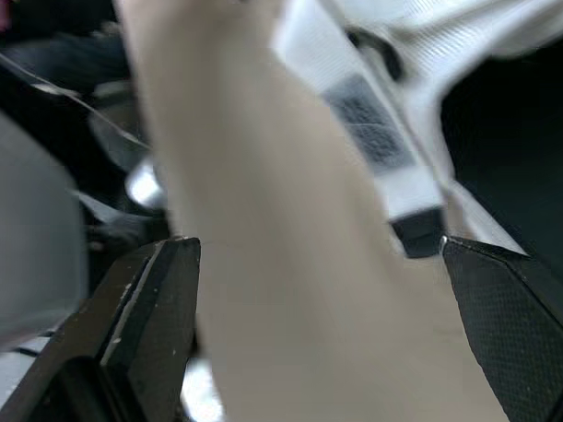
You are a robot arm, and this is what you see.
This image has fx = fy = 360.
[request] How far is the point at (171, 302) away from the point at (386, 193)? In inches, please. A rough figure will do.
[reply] 4
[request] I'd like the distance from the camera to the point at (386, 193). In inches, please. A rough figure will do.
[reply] 6
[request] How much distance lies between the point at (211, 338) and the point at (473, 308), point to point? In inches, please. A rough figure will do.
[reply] 5
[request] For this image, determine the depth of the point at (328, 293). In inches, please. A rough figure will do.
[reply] 6
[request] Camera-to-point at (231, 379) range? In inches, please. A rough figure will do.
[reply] 6
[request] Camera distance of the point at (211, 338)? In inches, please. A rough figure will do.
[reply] 7
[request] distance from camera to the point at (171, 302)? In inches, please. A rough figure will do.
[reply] 3
